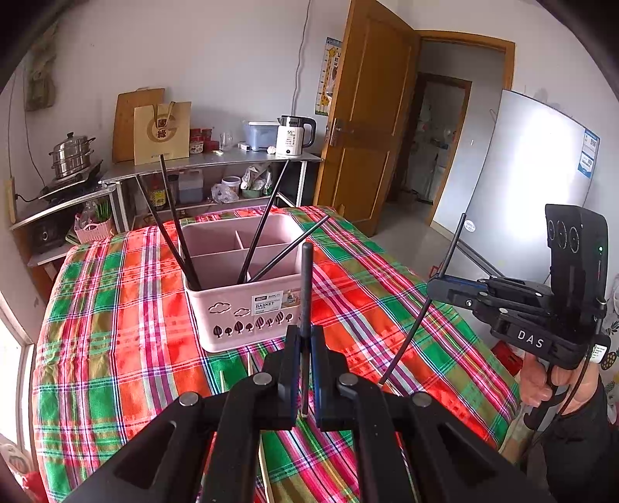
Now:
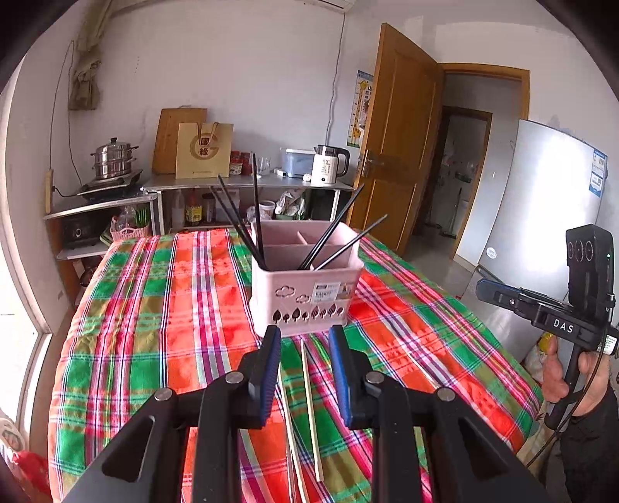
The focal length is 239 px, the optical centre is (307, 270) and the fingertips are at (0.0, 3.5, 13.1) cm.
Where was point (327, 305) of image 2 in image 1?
[272, 314]
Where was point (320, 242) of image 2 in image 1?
[253, 249]
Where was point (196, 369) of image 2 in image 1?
[145, 394]
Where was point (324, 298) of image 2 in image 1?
[266, 308]
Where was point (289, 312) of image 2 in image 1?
[230, 325]
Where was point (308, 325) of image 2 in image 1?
[254, 336]
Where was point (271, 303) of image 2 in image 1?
[207, 320]
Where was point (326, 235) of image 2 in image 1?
[256, 242]
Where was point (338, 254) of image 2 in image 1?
[278, 258]
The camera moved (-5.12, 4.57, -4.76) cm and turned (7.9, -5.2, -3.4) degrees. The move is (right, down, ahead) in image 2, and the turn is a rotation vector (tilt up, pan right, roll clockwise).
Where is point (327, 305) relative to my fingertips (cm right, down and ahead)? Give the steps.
Same point in image 1: (272, 314)
Lens distortion: small
Corrected for the turn = (272, 314) rotated by (-7.9, 5.2, 3.4) degrees = (290, 347)
Disparity in y = 347 - 305 = 42 px
Pixels from centre = 347 - 270 = 77 px
Depth = (focal length · move down - pixels from centre · move ahead) / disparity = (239 · 4.57 - 77 · (-4.76)) / 42 = (1092.23 - (-366.52)) / 42 = 1458.75 / 42 = 34.7 cm
Right of the camera ≈ 3.1 cm
Down from the camera ≈ 5.0 cm
Offset = (right, down, depth) - fingertips = (3.1, 5.0, 34.7) - (0.0, 3.5, 13.1) = (3.1, 1.5, 21.6) cm
Between the fingers? no
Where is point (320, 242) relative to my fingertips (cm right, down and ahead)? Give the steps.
Same point in image 1: (253, 249)
Lens distortion: small
Corrected for the turn = (253, 249) rotated by (-7.9, 5.2, 3.4) degrees = (276, 280)
Disparity in x = 276 - 320 = -44 px
Pixels from centre = 276 - 307 = -31 px
Depth = (focal length · move right - pixels from centre · move ahead) / disparity = (239 · (-5.12) - (-31) · (-4.76)) / (-44) = (-1223.68 - 147.56) / (-44) = -1371.24 / (-44) = 31.2 cm
Right of the camera = (x - centre x) · depth / focal length = (320 - 307) · 31.2 / 239 = 1.7 cm
Down from the camera = (y - centre y) · depth / focal length = (242 - 270) · 31.2 / 239 = -3.7 cm
Offset = (right, down, depth) - fingertips = (1.7, -3.7, 31.2) - (0.0, 3.5, 13.1) = (1.7, -7.2, 18.1) cm
Between the fingers? no
